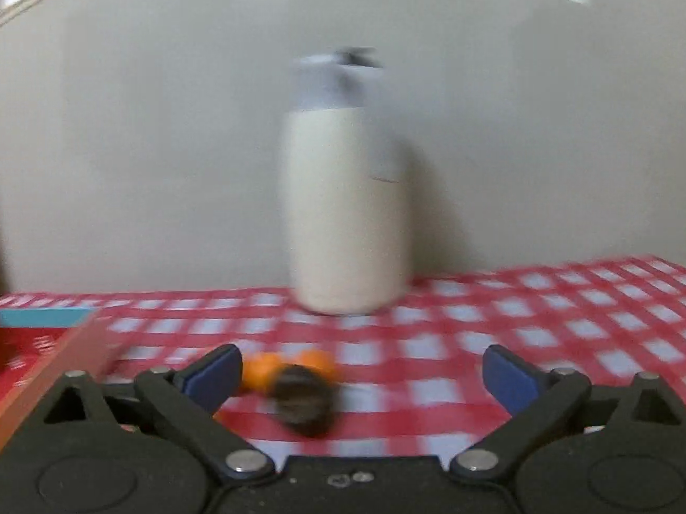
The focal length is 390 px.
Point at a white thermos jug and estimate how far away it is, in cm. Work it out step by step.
Location: (342, 187)
Edges: (334, 53), (351, 314)
Size in pixels = √((351 − 334)² + (314 − 53)²) = 262 px
Real size ≈ 25.6 cm
Distance = focal length × real size ÷ size in pixels = 390 × 25.6 ÷ 262 = 38.1 cm
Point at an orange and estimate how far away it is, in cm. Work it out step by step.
Location: (321, 362)
Edges: (300, 352), (338, 372)
Size in pixels = √((338 − 300)² + (372 − 352)²) = 43 px
Real size ≈ 3.1 cm
Distance = focal length × real size ÷ size in pixels = 390 × 3.1 ÷ 43 = 28.1 cm
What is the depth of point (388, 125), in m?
0.31
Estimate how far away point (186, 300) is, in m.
0.46
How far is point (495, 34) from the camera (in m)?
0.44
